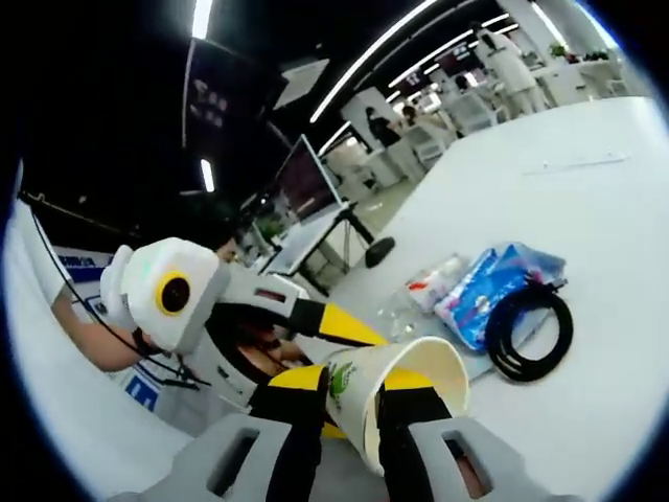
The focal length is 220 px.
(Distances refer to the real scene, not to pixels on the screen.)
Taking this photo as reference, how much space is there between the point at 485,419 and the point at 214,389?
0.24 meters

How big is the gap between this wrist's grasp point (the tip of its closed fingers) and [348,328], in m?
0.02

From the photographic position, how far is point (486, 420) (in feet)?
0.46

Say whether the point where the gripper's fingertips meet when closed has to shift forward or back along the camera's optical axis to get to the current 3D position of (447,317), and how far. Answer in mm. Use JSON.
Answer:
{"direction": "forward", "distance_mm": 113}

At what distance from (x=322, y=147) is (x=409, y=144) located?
8.664 ft

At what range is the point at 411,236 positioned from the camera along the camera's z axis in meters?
0.54

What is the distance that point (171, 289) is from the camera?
0.10 m

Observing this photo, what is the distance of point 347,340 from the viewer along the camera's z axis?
0.442 feet

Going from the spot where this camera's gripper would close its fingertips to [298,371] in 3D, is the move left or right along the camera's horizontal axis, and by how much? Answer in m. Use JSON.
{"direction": "left", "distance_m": 0.034}

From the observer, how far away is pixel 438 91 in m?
2.45

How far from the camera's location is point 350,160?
463.5 centimetres

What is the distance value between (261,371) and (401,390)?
110 mm

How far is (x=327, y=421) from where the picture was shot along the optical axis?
0.11 m

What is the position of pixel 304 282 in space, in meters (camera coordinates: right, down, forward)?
(-0.315, 0.167, 1.698)

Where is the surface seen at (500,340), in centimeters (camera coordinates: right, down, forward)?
(16.3, 8.3, 18.1)

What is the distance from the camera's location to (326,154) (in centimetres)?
479.9

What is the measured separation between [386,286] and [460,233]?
0.19 metres

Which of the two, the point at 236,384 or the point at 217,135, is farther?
the point at 217,135

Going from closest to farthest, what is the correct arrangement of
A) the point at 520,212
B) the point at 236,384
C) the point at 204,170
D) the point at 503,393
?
1. the point at 236,384
2. the point at 503,393
3. the point at 520,212
4. the point at 204,170

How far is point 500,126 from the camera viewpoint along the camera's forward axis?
689mm

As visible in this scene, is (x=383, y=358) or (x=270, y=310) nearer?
(x=383, y=358)

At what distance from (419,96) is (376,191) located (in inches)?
87.52

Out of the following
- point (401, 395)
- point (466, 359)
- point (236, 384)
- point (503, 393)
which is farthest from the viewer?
point (466, 359)

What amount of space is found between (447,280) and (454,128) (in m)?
2.94

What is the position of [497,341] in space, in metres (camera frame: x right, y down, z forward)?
(0.160, 0.084, 0.182)

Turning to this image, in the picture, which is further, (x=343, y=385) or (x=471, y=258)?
(x=471, y=258)

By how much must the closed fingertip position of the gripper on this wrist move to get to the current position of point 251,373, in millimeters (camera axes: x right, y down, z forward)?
(-77, 23, 2)
